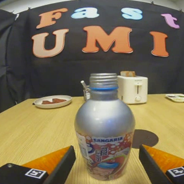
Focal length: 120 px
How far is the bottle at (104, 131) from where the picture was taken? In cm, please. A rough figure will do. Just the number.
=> 11
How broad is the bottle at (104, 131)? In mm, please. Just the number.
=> 63
